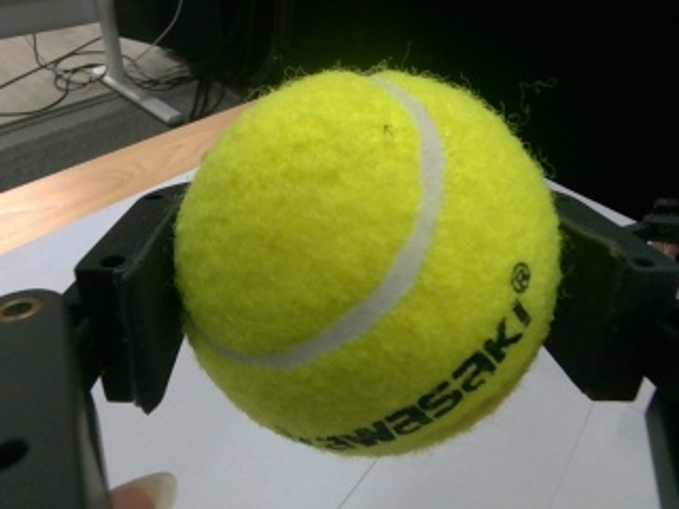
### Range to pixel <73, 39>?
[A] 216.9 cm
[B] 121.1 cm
A

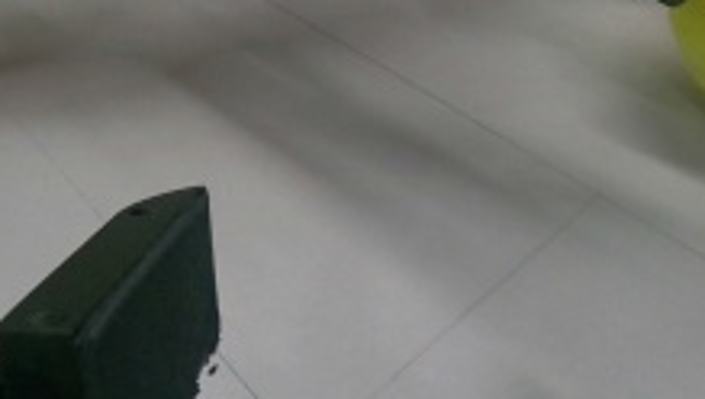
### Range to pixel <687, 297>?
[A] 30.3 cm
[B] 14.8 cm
B

